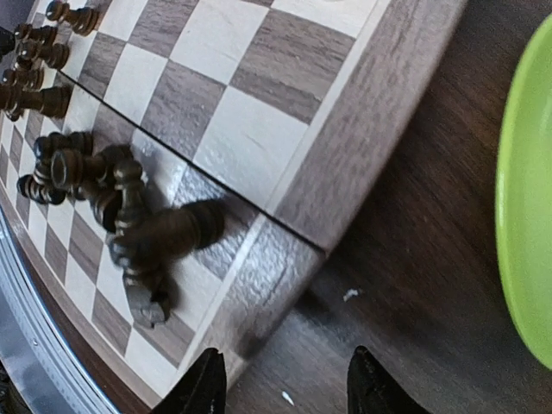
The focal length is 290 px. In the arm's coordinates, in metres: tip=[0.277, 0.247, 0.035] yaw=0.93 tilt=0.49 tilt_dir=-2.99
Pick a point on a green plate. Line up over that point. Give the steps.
Green plate: at (523, 174)
Spot straight below the gripper: (307, 328)
Offset right in the picture ≈ 0.080 m
Offset up in the picture ≈ 0.063 m
Picture right, in the arm's axes = (cos(yaw), sin(yaw)) = (cos(0.93), sin(0.93)) = (0.598, 0.802)
Picture up, in the arm's axes = (-sin(yaw), cos(yaw)) = (-0.802, 0.598)
Move = offset right × picture right + offset up × picture up = 0.080 × (0.598, 0.802) + 0.063 × (-0.802, 0.598) = (-0.003, 0.102) m
New position = tip + move = (0.277, 0.247) + (-0.003, 0.102) = (0.274, 0.349) m
Length of the move = √((-0.003)² + 0.102²) = 0.102 m
Lined up to begin with (within 0.02 m)? 0.102 ≥ 0.02, so no
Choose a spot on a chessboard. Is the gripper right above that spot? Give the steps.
Chessboard: at (236, 99)
Spot straight below the gripper: (307, 328)
Offset right in the picture ≈ -0.012 m
Offset up in the picture ≈ 0.088 m
Picture right, in the arm's axes = (cos(yaw), sin(yaw)) = (cos(0.93), sin(0.93)) = (0.598, 0.802)
Picture up, in the arm's axes = (-sin(yaw), cos(yaw)) = (-0.802, 0.598)
Move = offset right × picture right + offset up × picture up = -0.012 × (0.598, 0.802) + 0.088 × (-0.802, 0.598) = (-0.078, 0.043) m
New position = tip + move = (0.277, 0.247) + (-0.078, 0.043) = (0.199, 0.290) m
Length of the move = √((-0.078)² + 0.043²) = 0.089 m
Lined up (within 0.02 m)? 0.089 ≥ 0.02, so no
